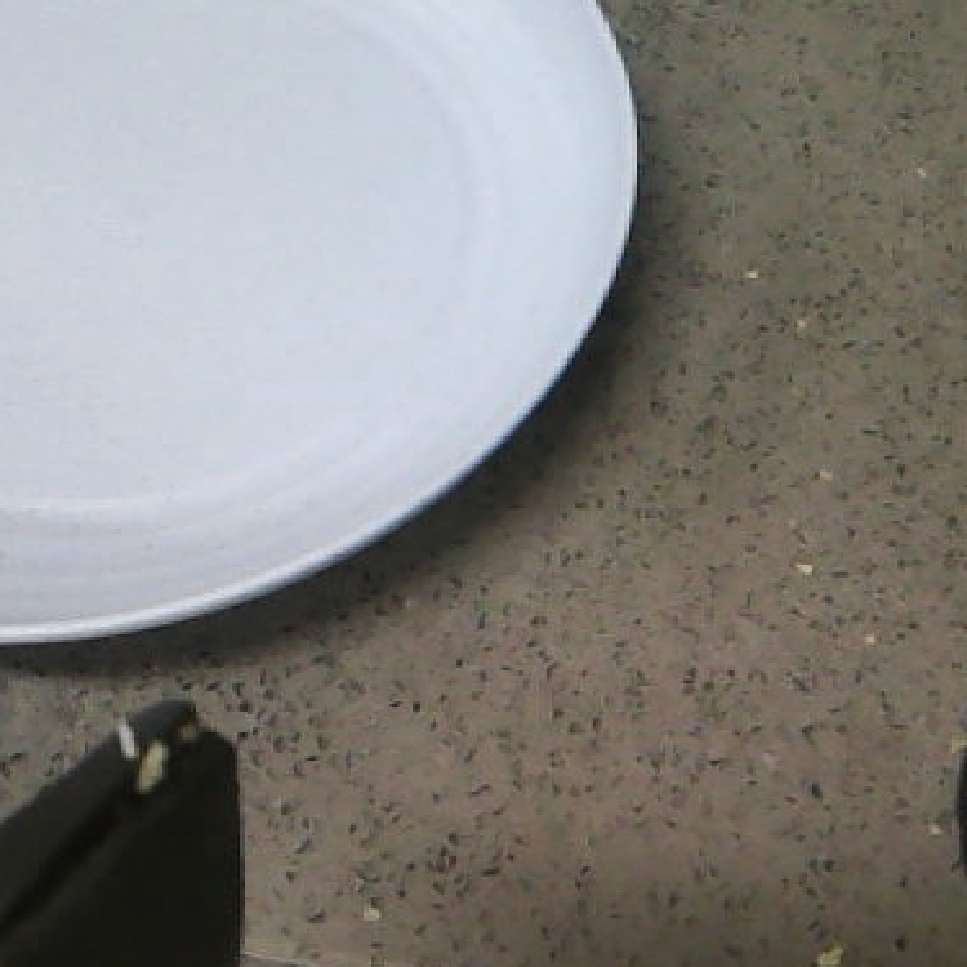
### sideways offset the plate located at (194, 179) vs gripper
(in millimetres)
Roughly 93 mm left for the plate located at (194, 179).

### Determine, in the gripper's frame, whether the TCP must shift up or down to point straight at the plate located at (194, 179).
To aim directly at the plate located at (194, 179), the end effector must shift, in its own frame, up.

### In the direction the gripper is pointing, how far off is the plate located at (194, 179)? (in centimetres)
Around 20.7 cm to go.

